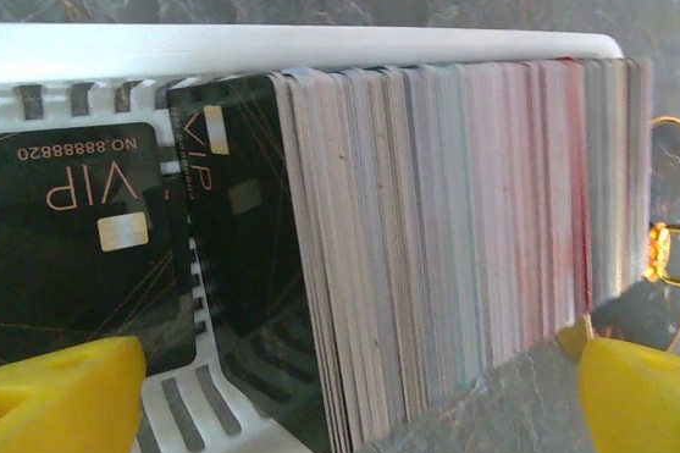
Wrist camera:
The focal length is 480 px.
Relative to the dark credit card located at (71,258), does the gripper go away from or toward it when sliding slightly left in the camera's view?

toward

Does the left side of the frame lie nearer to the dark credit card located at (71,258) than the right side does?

yes

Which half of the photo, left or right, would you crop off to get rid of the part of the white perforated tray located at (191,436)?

left

